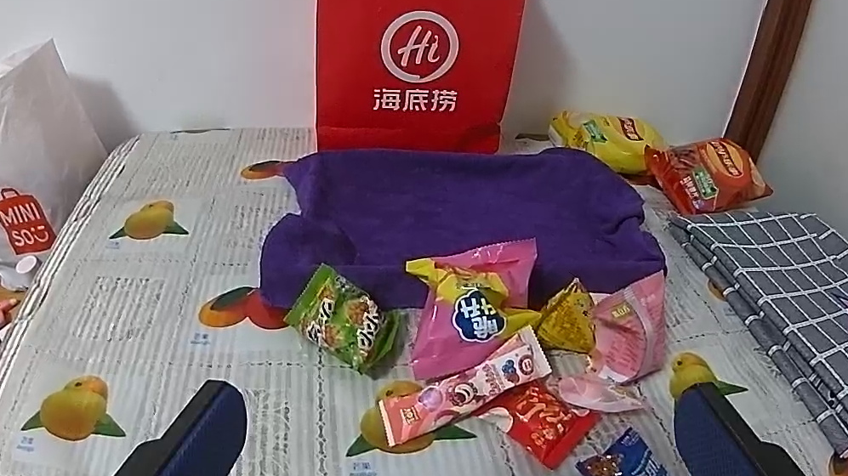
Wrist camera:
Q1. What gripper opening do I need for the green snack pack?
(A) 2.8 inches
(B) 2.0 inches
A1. B

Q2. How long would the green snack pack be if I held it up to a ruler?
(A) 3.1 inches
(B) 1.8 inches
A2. A

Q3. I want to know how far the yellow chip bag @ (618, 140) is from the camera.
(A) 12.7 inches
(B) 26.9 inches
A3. B

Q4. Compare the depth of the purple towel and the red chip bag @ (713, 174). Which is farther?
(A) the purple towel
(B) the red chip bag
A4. B

